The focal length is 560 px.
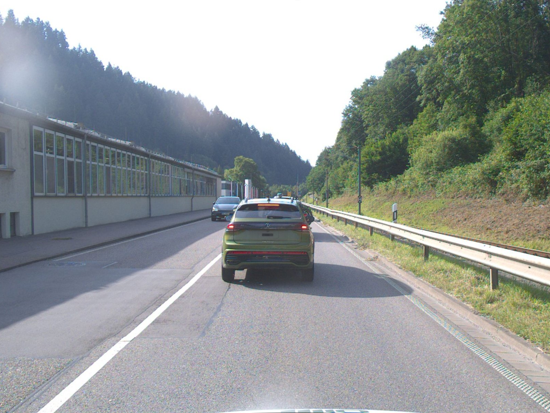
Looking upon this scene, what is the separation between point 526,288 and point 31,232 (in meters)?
17.3

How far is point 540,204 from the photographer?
102 feet

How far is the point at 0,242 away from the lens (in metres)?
17.0

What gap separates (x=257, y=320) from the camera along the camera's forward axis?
22.9 ft

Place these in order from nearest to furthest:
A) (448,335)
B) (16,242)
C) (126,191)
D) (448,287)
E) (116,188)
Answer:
(448,335) → (448,287) → (16,242) → (116,188) → (126,191)

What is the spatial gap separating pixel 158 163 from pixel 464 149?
30.3m

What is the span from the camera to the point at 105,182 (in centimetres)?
2814

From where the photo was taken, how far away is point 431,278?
9858mm

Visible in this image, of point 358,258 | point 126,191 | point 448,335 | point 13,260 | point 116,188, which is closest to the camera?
point 448,335

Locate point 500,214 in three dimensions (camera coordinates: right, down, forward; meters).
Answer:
(12.76, 0.43, 31.00)

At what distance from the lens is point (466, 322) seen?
7010mm

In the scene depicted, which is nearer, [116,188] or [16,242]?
[16,242]

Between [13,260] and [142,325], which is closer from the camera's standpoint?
[142,325]

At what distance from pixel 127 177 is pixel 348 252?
63.4ft

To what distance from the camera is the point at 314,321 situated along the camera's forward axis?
22.9ft

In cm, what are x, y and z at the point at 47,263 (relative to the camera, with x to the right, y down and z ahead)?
(-503, 121, 1250)

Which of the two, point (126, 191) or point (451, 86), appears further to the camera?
point (451, 86)

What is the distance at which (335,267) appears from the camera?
12.3m

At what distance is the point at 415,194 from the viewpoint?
59.5 metres

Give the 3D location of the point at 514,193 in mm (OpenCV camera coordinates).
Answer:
(15072, -789, 34485)

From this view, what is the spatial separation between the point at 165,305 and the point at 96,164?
20421 millimetres

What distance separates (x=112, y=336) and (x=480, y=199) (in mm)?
37213

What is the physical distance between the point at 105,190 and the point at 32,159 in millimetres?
8121
